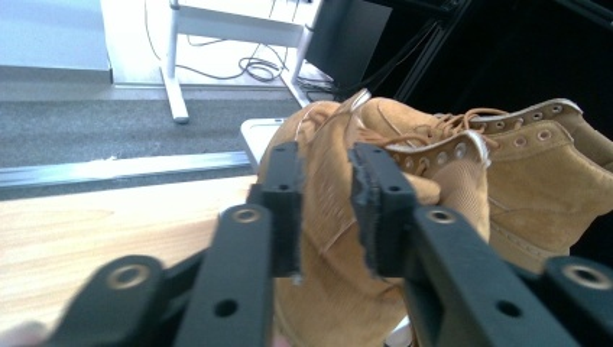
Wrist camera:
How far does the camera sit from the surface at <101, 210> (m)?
About 0.410 m.
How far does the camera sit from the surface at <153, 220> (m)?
About 0.425 m.
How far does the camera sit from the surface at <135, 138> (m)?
About 1.318 m.
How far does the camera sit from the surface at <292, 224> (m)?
About 0.088 m.
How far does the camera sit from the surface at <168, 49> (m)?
About 1.529 m.
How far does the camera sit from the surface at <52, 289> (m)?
About 0.332 m.
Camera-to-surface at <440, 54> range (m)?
About 1.379 m.
